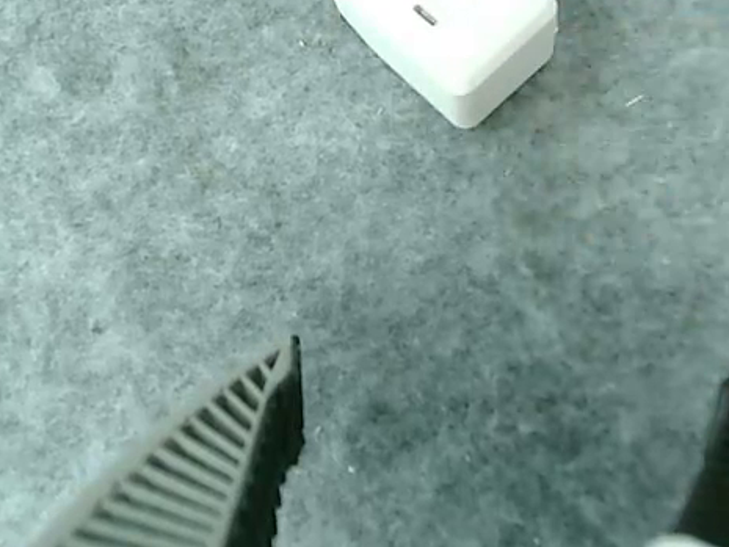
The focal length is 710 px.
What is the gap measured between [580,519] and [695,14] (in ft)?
0.363

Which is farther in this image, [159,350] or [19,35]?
[19,35]

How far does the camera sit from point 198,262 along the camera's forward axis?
0.544 feet

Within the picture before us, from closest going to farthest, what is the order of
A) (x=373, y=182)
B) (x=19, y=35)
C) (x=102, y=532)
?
(x=102, y=532) < (x=373, y=182) < (x=19, y=35)

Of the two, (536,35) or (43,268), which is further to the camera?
(43,268)

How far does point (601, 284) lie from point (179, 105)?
10.9 cm

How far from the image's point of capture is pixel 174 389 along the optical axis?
160 mm

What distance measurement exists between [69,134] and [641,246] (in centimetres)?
14.0

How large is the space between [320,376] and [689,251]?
0.266 feet

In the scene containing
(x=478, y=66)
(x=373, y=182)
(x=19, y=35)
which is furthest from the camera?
(x=19, y=35)

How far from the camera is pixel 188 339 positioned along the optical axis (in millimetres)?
162

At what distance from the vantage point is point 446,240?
155mm

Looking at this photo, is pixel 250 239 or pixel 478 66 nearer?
pixel 478 66

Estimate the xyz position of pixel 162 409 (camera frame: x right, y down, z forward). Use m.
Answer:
(-0.045, 0.030, 0.160)

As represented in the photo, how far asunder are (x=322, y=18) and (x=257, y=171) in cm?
4.2

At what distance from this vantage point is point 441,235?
0.155m

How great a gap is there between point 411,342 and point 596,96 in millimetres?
68

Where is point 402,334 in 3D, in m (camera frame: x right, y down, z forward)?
(0.008, 0.013, 0.152)

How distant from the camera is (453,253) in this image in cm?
15.4

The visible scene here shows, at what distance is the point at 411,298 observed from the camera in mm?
154

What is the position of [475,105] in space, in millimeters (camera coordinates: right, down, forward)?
(24, -36, 149)

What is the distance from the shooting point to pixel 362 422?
0.150m

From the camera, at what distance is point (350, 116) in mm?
166
